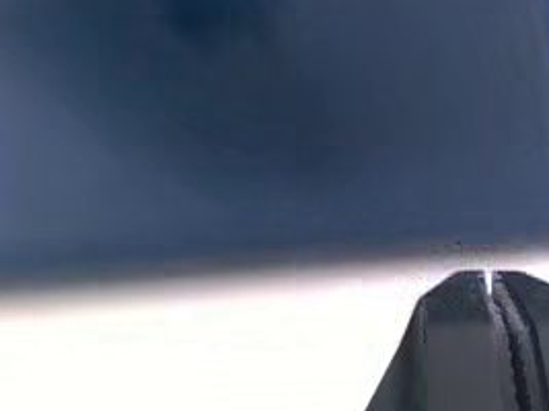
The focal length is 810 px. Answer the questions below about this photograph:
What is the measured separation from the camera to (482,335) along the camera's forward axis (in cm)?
7.4

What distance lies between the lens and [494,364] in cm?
7.1

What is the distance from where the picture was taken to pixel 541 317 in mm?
75

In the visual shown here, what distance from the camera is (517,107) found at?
135 mm

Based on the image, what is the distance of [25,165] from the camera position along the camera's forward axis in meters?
0.111
